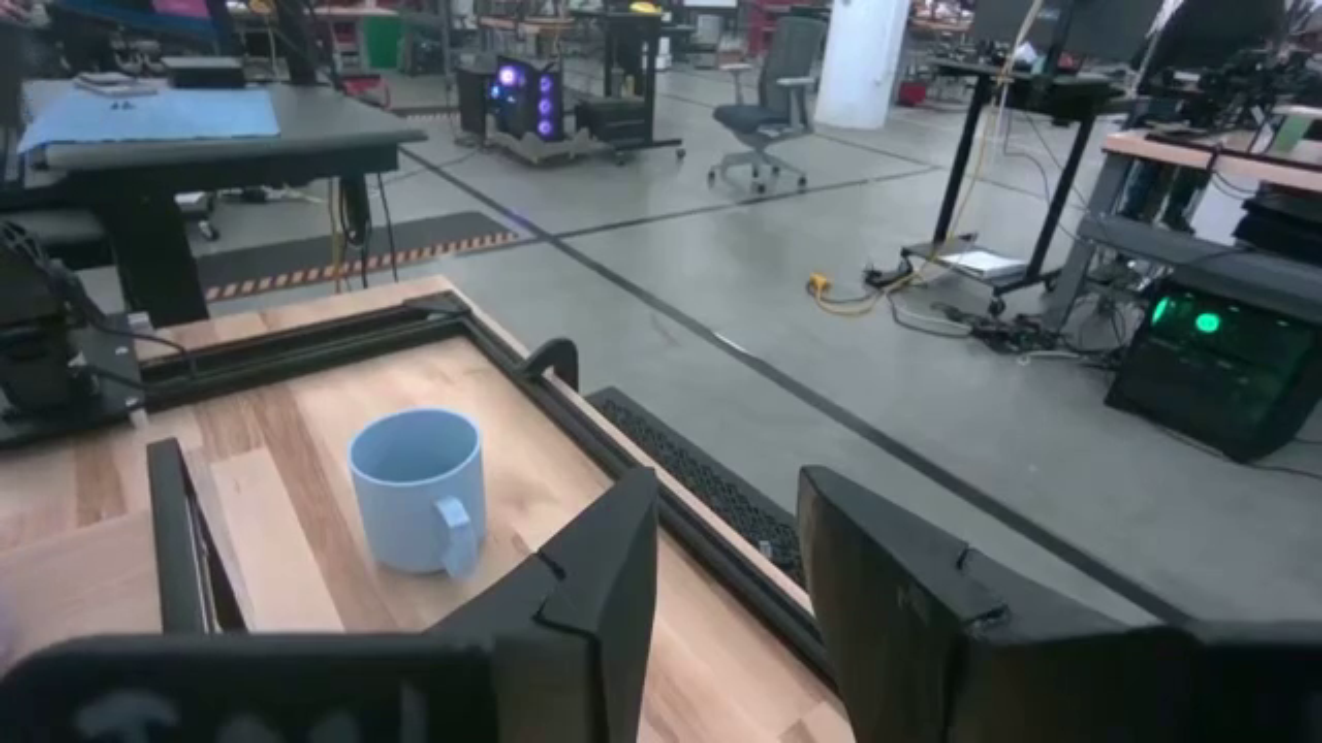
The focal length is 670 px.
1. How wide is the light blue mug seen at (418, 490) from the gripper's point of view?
3.1 in
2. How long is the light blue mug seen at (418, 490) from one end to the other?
4.4 in or so.
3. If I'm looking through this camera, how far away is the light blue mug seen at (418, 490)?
Roughly 16.3 in.
